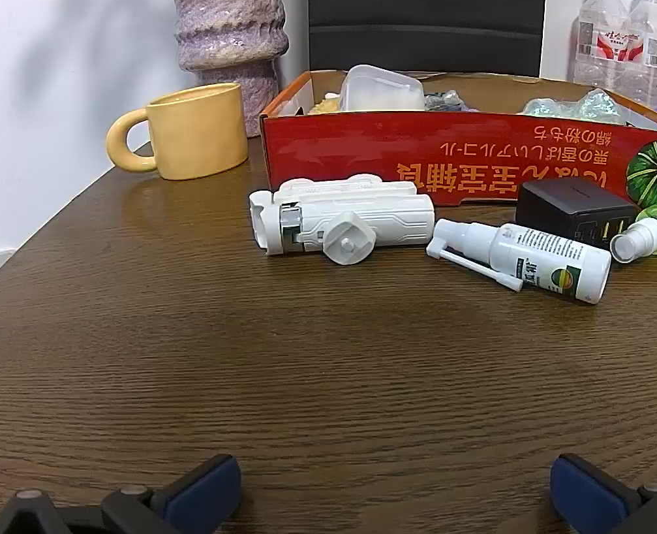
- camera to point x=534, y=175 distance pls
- 32.0 cm
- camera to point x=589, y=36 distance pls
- 52.2 cm
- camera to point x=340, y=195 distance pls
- 29.4 cm
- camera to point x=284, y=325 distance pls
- 23.3 cm
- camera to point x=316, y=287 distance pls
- 26.0 cm
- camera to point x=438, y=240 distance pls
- 26.9 cm
